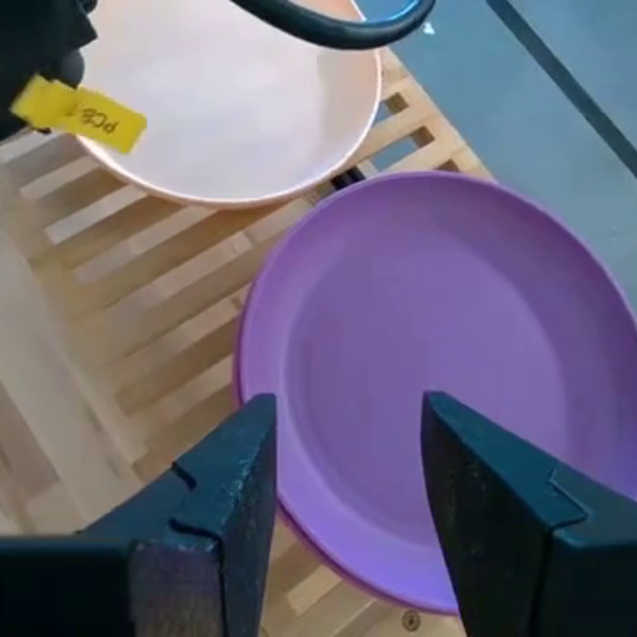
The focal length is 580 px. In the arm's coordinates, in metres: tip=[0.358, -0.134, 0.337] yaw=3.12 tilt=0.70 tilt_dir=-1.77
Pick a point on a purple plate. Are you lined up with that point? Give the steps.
Purple plate: pixel (432, 289)
Where the gripper would land if lowered vertically: (245, 491)
Offset right in the picture ≈ 0.077 m
Offset up in the picture ≈ 0.089 m
Picture right, in the arm's axes = (cos(yaw), sin(yaw)) = (cos(3.12), sin(3.12)) = (-1.000, 0.022)
Picture up, in the arm's axes = (-sin(yaw), cos(yaw)) = (-0.022, -1.000)
Move = offset right × picture right + offset up × picture up = 0.077 × (-1.000, 0.022) + 0.089 × (-0.022, -1.000) = (-0.079, -0.087) m
New position = tip + move = (0.358, -0.134) + (-0.079, -0.087) = (0.279, -0.221) m
Length of the move = √((-0.079)² + (-0.087)²) = 0.118 m
Lined up (within 0.02 m)? 0.118 ≥ 0.02, so no
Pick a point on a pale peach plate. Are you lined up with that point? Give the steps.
Pale peach plate: pixel (255, 99)
Where the gripper would land if lowered vertically: (245, 491)
Offset right in the picture ≈ -0.013 m
Offset up in the picture ≈ 0.211 m
Picture right, in the arm's axes = (cos(yaw), sin(yaw)) = (cos(3.12), sin(3.12)) = (-1.000, 0.022)
Picture up, in the arm's axes = (-sin(yaw), cos(yaw)) = (-0.022, -1.000)
Move = offset right × picture right + offset up × picture up = -0.013 × (-1.000, 0.022) + 0.211 × (-0.022, -1.000) = (0.008, -0.211) m
New position = tip + move = (0.358, -0.134) + (0.008, -0.211) = (0.366, -0.345) m
Length of the move = √(0.008² + (-0.211)²) = 0.211 m
Lined up (within 0.02 m)? 0.211 ≥ 0.02, so no
